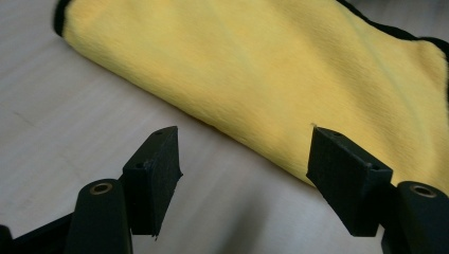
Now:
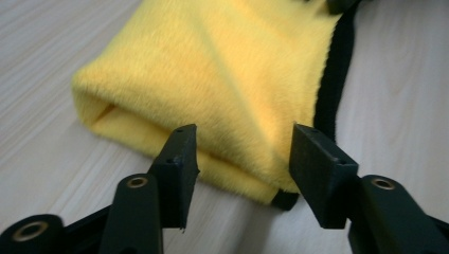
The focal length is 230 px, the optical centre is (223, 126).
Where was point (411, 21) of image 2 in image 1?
out of view
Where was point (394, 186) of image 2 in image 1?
on the gripper
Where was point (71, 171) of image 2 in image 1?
hidden
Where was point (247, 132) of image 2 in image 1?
hidden
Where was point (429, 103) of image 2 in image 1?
out of view
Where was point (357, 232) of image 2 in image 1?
on the gripper
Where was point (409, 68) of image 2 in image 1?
out of view
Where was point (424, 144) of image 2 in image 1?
out of view
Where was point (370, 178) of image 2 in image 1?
on the gripper
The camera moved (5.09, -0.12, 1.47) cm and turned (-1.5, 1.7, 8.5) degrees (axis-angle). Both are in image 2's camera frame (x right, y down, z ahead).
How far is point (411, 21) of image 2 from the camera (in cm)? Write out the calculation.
In image 1: out of view, so can't triangulate
Depth ≈ 20.7 cm
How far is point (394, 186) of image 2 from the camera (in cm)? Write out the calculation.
In image 1: it moves with the camera, so can't triangulate
Depth ≈ 6.4 cm
